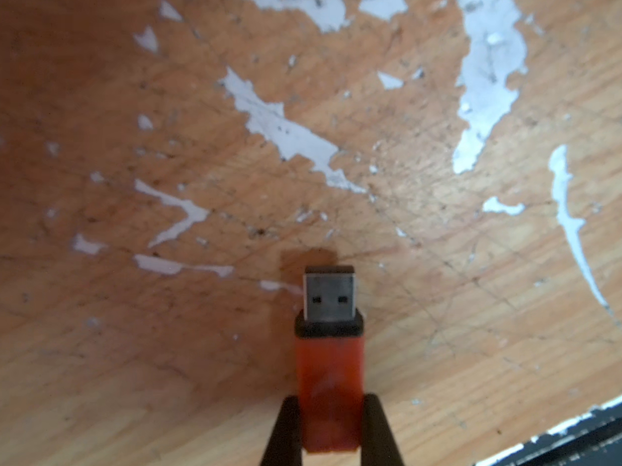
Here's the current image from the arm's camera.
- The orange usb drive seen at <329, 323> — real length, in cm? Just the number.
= 4.8
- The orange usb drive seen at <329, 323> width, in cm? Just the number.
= 1.7
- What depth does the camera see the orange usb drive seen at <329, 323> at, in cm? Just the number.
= 8.4
